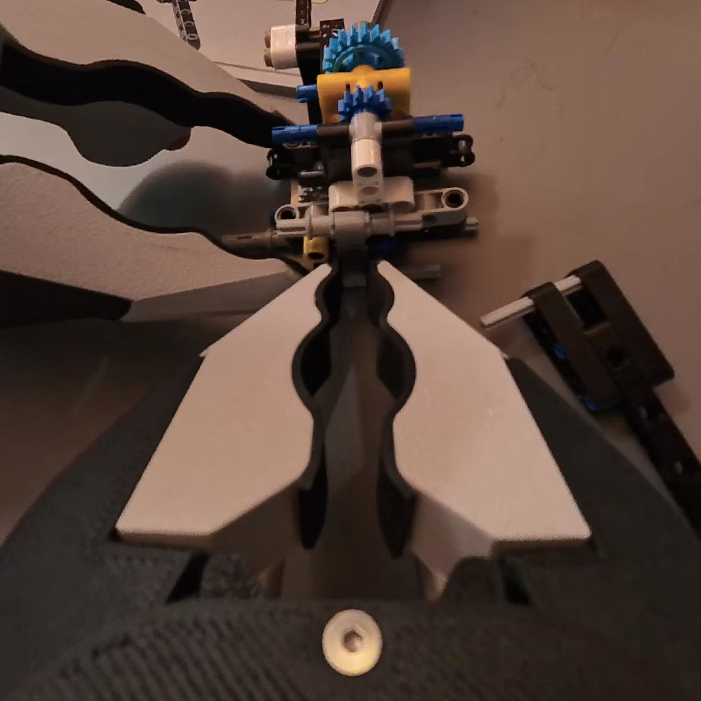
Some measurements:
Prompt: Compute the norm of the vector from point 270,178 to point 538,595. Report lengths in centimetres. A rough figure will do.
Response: approximately 15 cm

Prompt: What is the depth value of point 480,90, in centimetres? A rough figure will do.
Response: approximately 18 cm

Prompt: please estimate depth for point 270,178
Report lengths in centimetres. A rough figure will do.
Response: approximately 17 cm

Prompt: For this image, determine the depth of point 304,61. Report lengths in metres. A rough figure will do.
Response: approximately 0.15 m

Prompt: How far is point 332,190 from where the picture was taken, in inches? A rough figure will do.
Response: approximately 5 in

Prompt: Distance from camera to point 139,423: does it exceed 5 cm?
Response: yes

